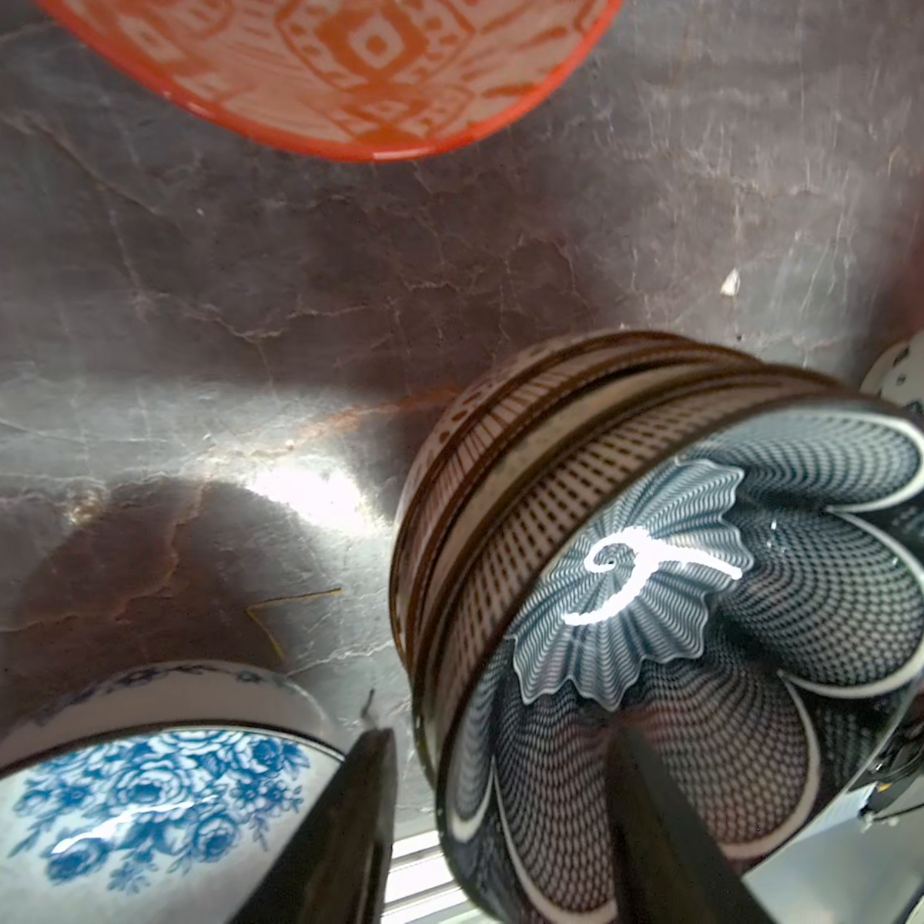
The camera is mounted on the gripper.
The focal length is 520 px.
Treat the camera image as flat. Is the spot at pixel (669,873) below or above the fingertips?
Below
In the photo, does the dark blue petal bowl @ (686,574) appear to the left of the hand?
Nope
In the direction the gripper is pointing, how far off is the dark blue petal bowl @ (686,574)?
1.9 inches
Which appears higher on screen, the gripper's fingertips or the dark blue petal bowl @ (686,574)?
The dark blue petal bowl @ (686,574)
